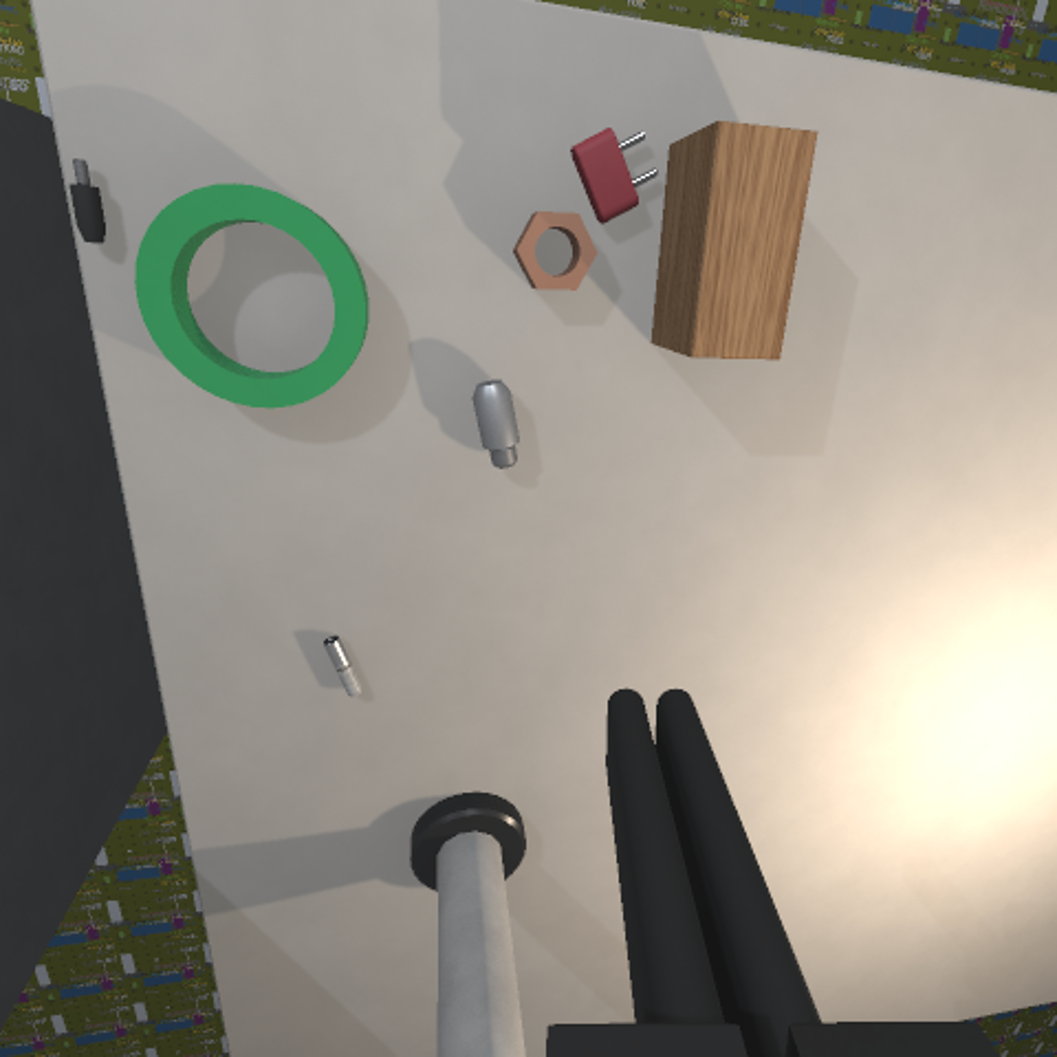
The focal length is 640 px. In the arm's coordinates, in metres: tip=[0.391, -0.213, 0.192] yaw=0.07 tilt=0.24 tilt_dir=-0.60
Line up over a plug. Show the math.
Plug: pixel (496, 421)
Where the gripper would land: (507, 433)
Error right in the image ≈ -0.006 m
Error up in the image ≈ 0.007 m
Image right, in the arm's axes = (cos(yaw), sin(yaw)) = (cos(0.07), sin(0.07)) = (0.998, 0.070)
Image up, in the arm's axes = (-sin(yaw), cos(yaw)) = (-0.070, 0.998)
Move = error right × image right + error up × image up = -0.006 × (0.998, 0.070) + 0.007 × (-0.070, 0.998) = (-0.006, 0.007) m
Target = tip + move = (0.391, -0.213) + (-0.006, 0.007) = (0.385, -0.206) m
Distance to move = √((-0.006)² + 0.007²) = 0.009 m
Lined up to begin with (within 0.02 m)? 0.009 < 0.02, so yes
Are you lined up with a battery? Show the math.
Battery: pixel (342, 666)
Where the gripper would land: (507, 433)
Error right in the image ≈ -0.112 m
Error up in the image ≈ -0.156 m
Image right, in the arm's axes = (cos(yaw), sin(yaw)) = (cos(0.07), sin(0.07)) = (0.998, 0.070)
Image up, in the arm's axes = (-sin(yaw), cos(yaw)) = (-0.070, 0.998)
Move = error right × image right + error up × image up = -0.112 × (0.998, 0.070) + (-0.156) × (-0.070, 0.998) = (-0.101, -0.164) m
Target = tip + move = (0.391, -0.213) + (-0.101, -0.164) = (0.290, -0.377) m
Distance to move = √((-0.101)² + (-0.164)²) = 0.193 m
Lined up (within 0.02 m)? 0.193 ≥ 0.02, so no
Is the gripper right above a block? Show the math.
Block: pixel (729, 238)
Where the gripper would land: (507, 433)
Error right in the image ≈ 0.108 m
Error up in the image ≈ 0.105 m
Image right, in the arm's axes = (cos(yaw), sin(yaw)) = (cos(0.07), sin(0.07)) = (0.998, 0.070)
Image up, in the arm's axes = (-sin(yaw), cos(yaw)) = (-0.070, 0.998)
Move = error right × image right + error up × image up = 0.108 × (0.998, 0.070) + 0.105 × (-0.070, 0.998) = (0.100, 0.112) m
Target = tip + move = (0.391, -0.213) + (0.100, 0.112) = (0.491, -0.101) m
Distance to move = √(0.100² + 0.112²) = 0.150 m
Lined up (within 0.02 m)? 0.150 ≥ 0.02, so no
